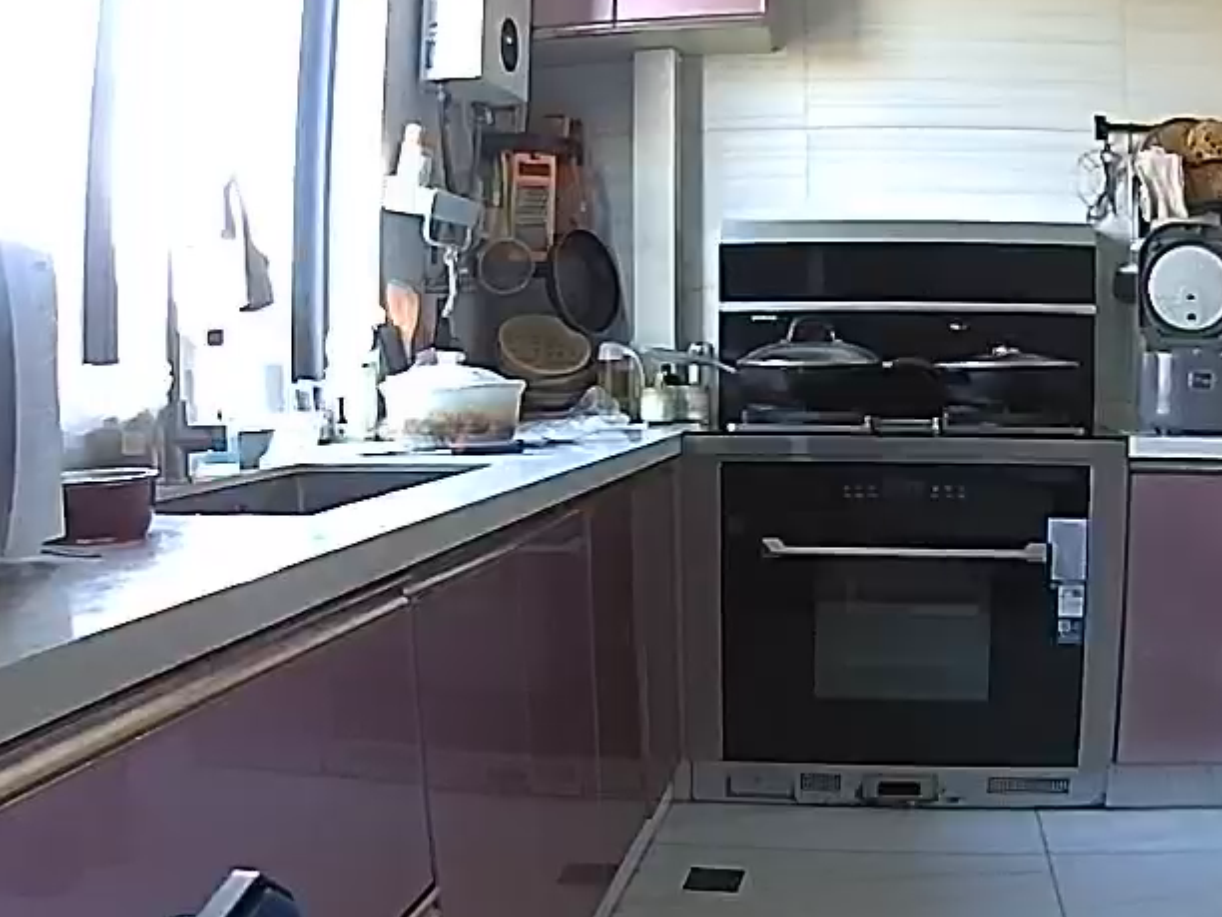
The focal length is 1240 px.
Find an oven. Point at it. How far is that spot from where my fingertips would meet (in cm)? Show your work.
Where the fingertips would meet: pixel (793, 854), depth ≈ 13.1 cm
Oven: pixel (903, 596), depth ≈ 253.0 cm
Ahead = object depth − fingertip depth = 253.0 − 13.1 = 239.9 cm
Right of the fingertips ≈ 22.2 cm
Down from the fingertips ≈ 9.7 cm
Distance = √(ahead² + right² + down²) = √(239.9² + 22.2² + 9.7²) = 241.1 cm
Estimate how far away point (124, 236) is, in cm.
165.5
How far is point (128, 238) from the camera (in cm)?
167.6
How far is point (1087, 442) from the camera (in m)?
2.44
